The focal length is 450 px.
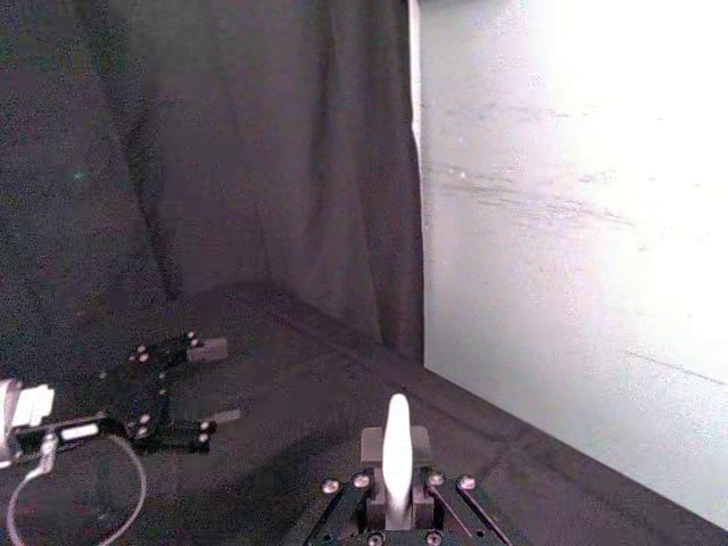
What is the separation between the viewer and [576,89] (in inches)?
24.01

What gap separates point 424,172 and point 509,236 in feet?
0.696

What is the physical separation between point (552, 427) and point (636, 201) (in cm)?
42.3

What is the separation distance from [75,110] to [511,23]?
64.3cm

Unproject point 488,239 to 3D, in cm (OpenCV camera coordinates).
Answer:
(22.1, -6.0, 78.9)

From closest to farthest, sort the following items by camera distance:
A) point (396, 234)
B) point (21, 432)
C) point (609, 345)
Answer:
point (21, 432) → point (609, 345) → point (396, 234)

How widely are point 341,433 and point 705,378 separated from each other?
0.493 m

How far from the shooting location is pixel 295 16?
72.5cm

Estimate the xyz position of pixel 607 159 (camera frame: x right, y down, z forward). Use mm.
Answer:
(332, -155, 603)

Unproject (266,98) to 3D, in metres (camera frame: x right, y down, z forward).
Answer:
(-0.163, -0.297, 0.757)

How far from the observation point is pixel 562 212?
674 millimetres

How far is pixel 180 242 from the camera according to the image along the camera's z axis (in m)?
0.787

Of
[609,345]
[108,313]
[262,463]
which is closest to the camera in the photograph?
[262,463]

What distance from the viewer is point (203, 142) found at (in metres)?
0.748

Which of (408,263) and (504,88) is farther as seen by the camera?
(408,263)

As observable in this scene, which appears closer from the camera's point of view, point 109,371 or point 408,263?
point 109,371

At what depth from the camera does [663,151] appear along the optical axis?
0.552 metres

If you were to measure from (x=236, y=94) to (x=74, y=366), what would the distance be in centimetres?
48.3

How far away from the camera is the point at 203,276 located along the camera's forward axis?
2.715 ft

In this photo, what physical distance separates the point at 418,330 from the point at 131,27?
0.728 meters

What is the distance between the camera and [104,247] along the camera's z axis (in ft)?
2.343

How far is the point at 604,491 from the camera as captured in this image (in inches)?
14.41

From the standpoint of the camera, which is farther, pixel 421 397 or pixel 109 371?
pixel 421 397
